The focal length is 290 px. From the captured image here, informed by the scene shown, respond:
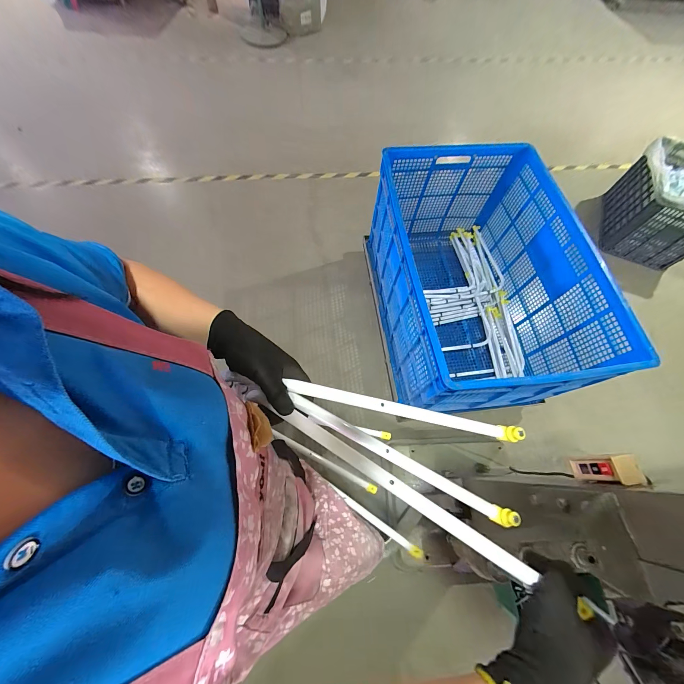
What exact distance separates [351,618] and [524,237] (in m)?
1.822

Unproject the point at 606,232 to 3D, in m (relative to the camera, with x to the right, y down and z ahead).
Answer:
(1.658, -0.688, 1.812)

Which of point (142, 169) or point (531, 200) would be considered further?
point (142, 169)

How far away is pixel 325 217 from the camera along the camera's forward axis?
1943mm

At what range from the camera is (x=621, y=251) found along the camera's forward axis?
5.790 feet

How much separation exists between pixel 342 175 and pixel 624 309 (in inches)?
66.32

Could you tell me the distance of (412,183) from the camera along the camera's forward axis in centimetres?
132.2

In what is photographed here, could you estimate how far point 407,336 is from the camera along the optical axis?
1124 millimetres

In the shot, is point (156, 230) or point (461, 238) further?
point (156, 230)

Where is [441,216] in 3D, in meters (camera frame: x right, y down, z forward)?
(0.531, -0.672, 1.550)

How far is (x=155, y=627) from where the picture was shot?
0.141 metres

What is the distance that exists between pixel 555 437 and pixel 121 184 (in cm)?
293.2

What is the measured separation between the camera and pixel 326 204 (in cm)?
193.6

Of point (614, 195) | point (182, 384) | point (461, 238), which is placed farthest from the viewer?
point (614, 195)

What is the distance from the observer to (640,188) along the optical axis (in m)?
1.643

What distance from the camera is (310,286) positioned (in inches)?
66.43

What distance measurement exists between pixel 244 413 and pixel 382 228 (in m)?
1.199

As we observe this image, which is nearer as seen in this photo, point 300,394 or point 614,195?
point 300,394

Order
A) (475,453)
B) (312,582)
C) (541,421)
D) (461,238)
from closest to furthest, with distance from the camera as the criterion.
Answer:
(312,582) → (475,453) → (541,421) → (461,238)

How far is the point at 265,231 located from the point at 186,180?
54.6 cm

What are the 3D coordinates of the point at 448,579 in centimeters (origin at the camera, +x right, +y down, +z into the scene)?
(43.7, 97.4, 118.4)

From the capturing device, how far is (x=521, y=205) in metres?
1.332

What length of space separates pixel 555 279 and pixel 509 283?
24.5 centimetres
